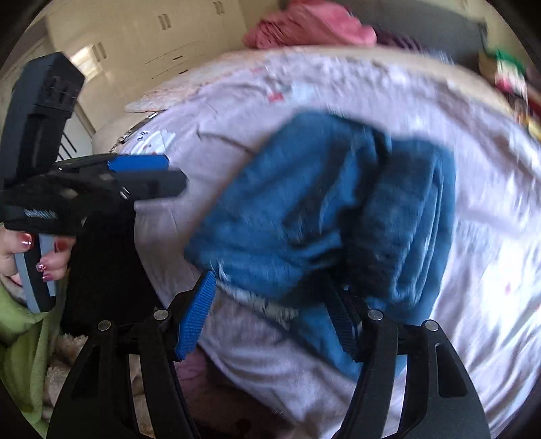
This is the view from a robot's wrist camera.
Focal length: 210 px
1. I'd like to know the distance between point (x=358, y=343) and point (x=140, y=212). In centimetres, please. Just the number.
30.7
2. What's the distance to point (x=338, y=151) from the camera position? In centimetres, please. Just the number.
13.4
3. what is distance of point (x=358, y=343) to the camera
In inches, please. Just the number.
2.5
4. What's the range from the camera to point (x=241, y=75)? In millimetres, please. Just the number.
494
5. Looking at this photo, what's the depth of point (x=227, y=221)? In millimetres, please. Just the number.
143
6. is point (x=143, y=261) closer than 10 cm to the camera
No.
